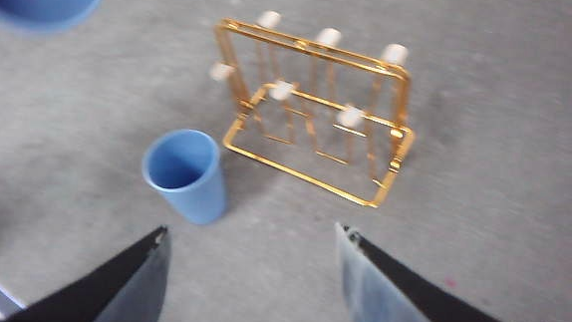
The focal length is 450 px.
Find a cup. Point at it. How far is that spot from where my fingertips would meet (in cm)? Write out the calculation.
Where the fingertips would meet: pixel (264, 258), depth ≈ 12.3 cm
Cup: pixel (180, 162), depth ≈ 54.6 cm
Ahead = object depth - fingertip depth = 54.6 - 12.3 = 42.3 cm
Right of the fingertips ≈ -9.9 cm
Down from the fingertips ≈ -1.5 cm
Distance = √(ahead² + right² + down²) = √(42.3² + (-9.9)² + (-1.5)²) = 43.5 cm
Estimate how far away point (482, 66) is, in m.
0.632
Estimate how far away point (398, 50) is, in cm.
45.4
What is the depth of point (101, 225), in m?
0.585
